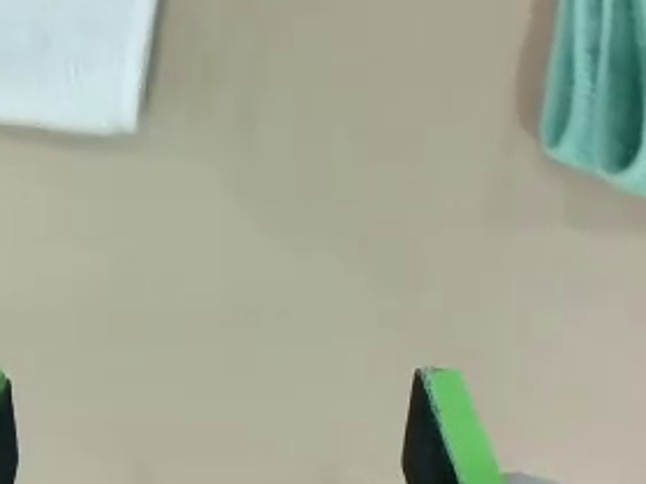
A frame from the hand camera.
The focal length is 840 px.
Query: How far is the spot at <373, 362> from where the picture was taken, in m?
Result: 0.374
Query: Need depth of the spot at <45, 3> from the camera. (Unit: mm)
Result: 295
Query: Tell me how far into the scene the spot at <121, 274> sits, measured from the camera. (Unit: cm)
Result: 34.0
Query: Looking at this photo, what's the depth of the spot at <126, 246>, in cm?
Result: 33.6
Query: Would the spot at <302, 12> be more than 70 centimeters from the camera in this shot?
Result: No
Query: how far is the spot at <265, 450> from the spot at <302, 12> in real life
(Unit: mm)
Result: 198
